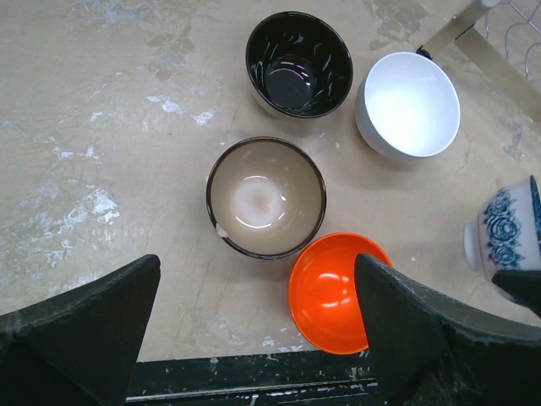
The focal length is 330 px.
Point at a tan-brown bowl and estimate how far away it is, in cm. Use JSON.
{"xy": [265, 185], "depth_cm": 34.9}
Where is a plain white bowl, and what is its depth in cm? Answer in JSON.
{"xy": [407, 103], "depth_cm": 38.9}
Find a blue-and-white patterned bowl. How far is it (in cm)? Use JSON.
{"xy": [502, 240], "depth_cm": 26.4}
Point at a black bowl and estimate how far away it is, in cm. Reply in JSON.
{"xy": [299, 65], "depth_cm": 37.1}
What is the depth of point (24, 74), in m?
0.317
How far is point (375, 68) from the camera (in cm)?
34.2
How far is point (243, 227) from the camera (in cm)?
33.5
